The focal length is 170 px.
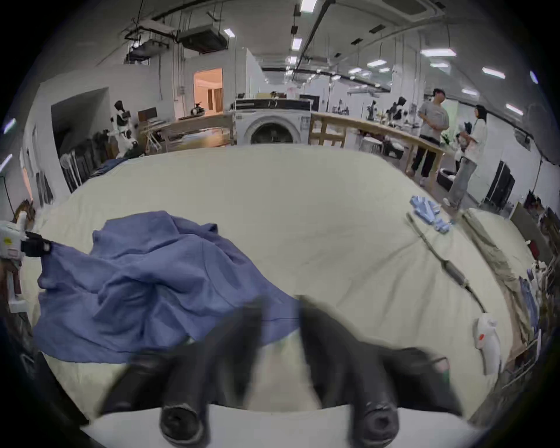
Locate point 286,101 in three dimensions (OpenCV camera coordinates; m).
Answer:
(0.050, -0.918, 1.017)

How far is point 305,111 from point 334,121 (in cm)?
24.6

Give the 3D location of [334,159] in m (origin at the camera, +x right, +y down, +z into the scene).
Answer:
(0.238, -0.285, 0.671)

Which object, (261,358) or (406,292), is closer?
(261,358)

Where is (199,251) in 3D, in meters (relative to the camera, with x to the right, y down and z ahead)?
(-0.078, 0.026, 0.147)

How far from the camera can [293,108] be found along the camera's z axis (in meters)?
1.057

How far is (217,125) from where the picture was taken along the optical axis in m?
1.238

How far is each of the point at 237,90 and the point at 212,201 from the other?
617.4 centimetres

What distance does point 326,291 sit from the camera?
0.205m

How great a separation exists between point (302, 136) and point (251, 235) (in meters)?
1.192

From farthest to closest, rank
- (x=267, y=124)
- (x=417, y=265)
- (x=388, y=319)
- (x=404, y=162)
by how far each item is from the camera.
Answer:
(x=404, y=162)
(x=267, y=124)
(x=417, y=265)
(x=388, y=319)

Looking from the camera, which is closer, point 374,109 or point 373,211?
point 373,211

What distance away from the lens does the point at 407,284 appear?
20.4 cm

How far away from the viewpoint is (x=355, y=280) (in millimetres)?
218

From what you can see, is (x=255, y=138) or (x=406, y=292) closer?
(x=406, y=292)

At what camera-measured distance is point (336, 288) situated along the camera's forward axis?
209 mm

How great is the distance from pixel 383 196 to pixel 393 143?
3.855 metres

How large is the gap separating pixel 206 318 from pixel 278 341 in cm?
8.7

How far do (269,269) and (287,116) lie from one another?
1237 mm

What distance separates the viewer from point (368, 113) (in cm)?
464.7

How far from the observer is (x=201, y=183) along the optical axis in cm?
44.7

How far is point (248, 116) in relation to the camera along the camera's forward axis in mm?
1087

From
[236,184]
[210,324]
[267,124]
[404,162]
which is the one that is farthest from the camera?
[404,162]
